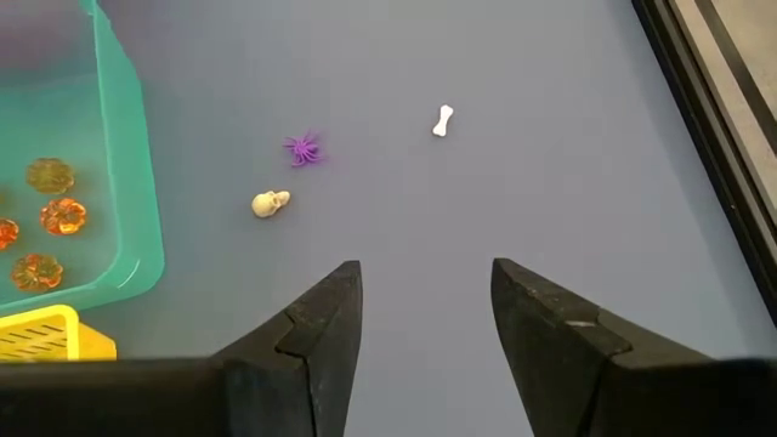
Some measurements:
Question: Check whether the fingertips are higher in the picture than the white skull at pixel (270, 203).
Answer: No

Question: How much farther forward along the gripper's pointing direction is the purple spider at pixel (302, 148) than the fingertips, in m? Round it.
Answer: About 0.18 metres

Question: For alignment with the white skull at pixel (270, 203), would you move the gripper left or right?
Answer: Left

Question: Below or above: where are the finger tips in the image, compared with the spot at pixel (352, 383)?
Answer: Above

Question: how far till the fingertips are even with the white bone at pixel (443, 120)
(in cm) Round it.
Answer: About 21 centimetres

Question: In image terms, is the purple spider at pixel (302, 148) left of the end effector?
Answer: Yes

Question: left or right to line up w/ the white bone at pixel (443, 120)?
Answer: Right

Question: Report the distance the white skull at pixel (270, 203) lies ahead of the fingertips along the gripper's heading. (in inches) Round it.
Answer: About 6 inches

